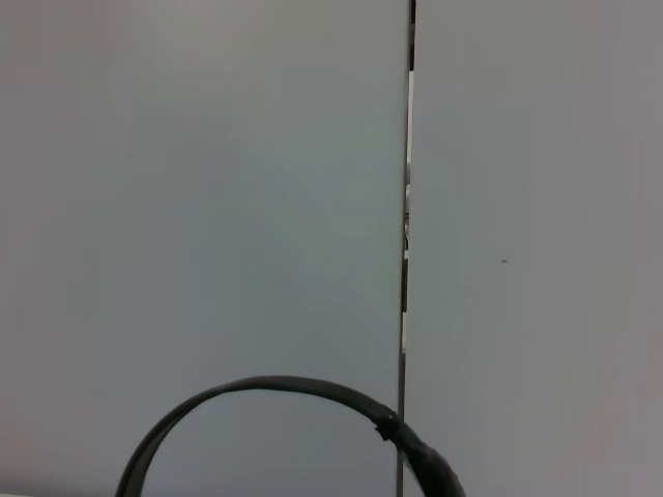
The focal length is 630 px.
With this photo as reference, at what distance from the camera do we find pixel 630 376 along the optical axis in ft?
1.54

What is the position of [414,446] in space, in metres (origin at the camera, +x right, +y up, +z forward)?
(0.059, -0.153, 0.488)

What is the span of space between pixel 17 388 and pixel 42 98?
253mm

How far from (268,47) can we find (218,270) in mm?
190

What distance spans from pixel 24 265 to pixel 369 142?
318 mm

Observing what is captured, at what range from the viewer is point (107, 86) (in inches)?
21.41

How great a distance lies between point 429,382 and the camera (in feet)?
1.61

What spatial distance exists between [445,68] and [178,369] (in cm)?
32.7

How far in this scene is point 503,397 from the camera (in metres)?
0.48

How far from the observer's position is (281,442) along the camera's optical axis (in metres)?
0.51

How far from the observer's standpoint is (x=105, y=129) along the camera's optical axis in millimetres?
543

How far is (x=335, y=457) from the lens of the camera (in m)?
0.50

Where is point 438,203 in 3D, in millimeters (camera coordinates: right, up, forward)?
(79, 37, 496)

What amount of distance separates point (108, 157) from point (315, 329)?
0.23m

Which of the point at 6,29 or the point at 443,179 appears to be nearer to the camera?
the point at 443,179

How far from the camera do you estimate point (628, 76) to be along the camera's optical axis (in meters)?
0.48

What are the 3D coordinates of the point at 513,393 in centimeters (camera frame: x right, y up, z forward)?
(13.3, -11.0, 48.0)

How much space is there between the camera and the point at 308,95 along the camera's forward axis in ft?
1.69

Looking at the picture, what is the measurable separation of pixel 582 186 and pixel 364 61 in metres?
0.20

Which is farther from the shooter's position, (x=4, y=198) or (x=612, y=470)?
(x=4, y=198)

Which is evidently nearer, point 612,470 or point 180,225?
point 612,470
